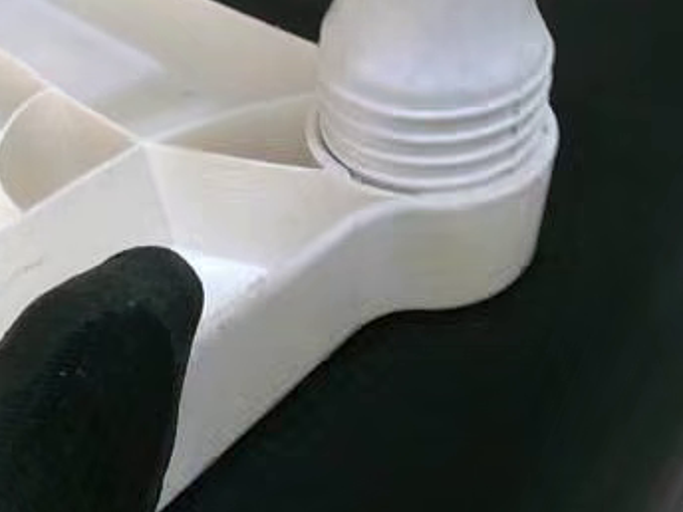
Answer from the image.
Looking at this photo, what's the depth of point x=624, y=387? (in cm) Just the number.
17.7
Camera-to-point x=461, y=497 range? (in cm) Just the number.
16.0
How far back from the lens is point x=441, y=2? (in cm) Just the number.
14.8
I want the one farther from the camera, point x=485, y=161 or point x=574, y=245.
point x=574, y=245
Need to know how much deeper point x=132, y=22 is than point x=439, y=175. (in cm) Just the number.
11.6
